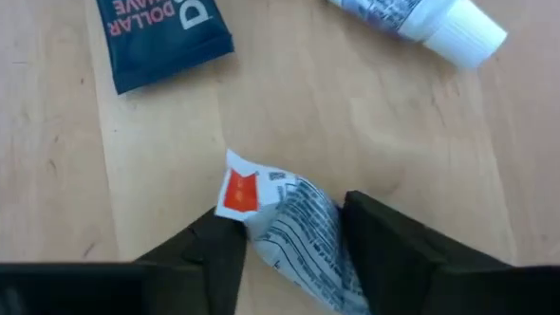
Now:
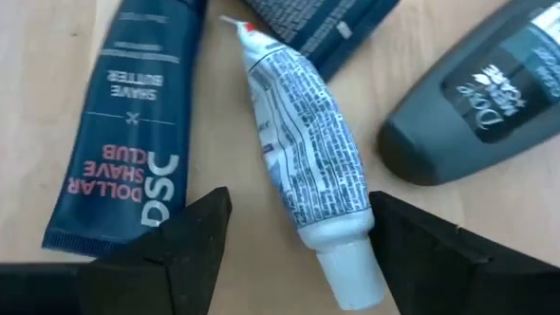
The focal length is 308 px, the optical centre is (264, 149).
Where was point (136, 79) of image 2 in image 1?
out of view
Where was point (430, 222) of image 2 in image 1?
on the gripper
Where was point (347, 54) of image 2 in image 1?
out of view
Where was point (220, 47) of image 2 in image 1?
out of view
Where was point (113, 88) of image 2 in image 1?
out of view
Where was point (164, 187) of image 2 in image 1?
moved
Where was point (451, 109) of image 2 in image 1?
out of view
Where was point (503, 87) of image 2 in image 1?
out of view
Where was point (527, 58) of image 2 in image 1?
out of view
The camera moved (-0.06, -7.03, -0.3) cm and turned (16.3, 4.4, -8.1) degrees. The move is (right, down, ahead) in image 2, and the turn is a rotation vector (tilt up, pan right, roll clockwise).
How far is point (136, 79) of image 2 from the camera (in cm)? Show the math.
In image 1: out of view, so can't triangulate
Depth ≈ 9.4 cm
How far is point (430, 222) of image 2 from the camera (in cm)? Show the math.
In image 1: it moves with the camera, so can't triangulate
Depth ≈ 7.4 cm
